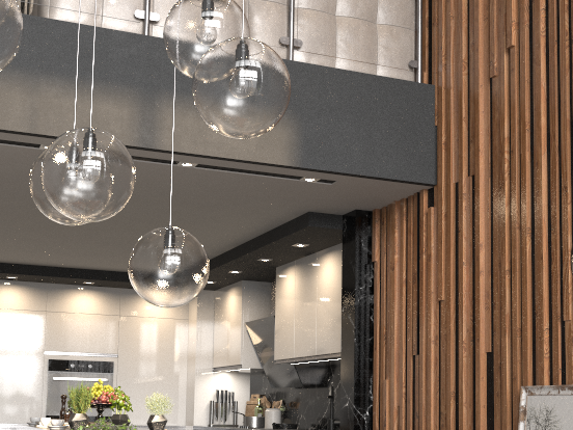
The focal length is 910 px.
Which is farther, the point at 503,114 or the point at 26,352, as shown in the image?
the point at 26,352

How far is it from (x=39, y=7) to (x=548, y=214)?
2.81 meters

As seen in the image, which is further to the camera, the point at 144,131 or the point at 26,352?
the point at 26,352

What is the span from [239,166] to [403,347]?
1.52m

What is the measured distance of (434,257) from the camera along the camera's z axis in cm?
532

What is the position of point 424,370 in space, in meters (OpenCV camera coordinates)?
(0.80, 0.91, 5.25)

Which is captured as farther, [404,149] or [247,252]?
[247,252]

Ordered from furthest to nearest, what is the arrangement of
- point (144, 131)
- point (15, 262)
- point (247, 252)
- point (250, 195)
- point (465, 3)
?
1. point (15, 262)
2. point (247, 252)
3. point (250, 195)
4. point (465, 3)
5. point (144, 131)

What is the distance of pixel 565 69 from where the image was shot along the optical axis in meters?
4.41

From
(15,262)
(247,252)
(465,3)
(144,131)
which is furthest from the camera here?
(15,262)

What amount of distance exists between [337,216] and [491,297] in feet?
5.50

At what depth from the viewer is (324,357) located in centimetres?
674

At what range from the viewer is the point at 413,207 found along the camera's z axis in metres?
5.63

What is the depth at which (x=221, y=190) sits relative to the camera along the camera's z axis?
5.61 metres

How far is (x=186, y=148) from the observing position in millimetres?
4826

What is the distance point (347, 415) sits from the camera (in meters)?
5.84

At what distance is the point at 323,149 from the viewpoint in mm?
5139

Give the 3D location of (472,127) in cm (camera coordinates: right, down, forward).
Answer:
(102, -47, 509)

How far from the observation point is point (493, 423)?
4.61 metres

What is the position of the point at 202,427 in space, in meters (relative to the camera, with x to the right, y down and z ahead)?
(-0.82, 2.07, 8.72)

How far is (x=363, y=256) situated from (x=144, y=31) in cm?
206

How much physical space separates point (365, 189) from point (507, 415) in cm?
168

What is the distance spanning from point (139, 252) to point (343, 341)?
3.59 metres
